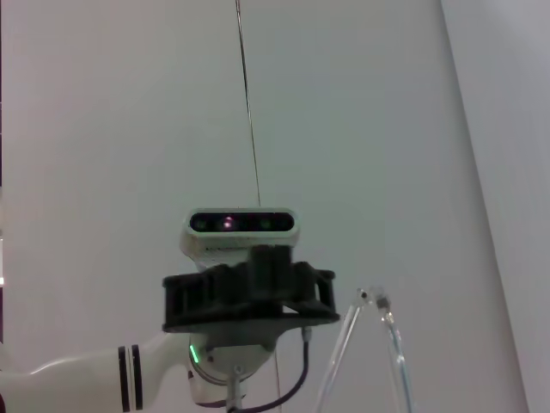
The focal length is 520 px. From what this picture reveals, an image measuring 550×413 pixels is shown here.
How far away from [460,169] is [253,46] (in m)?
0.411

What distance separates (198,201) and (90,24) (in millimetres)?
355

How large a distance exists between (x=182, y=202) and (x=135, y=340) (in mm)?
225

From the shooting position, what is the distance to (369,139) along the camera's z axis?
88.8 centimetres

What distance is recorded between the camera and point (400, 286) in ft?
2.754

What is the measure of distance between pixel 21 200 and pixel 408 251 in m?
0.625

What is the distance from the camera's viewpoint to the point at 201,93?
0.883 meters

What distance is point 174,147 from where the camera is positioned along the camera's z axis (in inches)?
34.07

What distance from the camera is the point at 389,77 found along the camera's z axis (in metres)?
0.909

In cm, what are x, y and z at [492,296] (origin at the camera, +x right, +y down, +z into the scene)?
(34.2, 14.3, 84.6)

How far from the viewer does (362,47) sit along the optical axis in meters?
0.912

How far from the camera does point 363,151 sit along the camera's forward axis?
88.3cm

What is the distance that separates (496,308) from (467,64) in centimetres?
39.9

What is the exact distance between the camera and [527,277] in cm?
75.5

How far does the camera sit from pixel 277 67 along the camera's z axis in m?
0.896

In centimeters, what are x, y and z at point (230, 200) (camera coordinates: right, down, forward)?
(-8.2, -1.3, 85.4)

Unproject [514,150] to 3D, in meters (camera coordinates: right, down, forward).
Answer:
(0.338, -0.083, 0.760)

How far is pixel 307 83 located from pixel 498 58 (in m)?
0.300
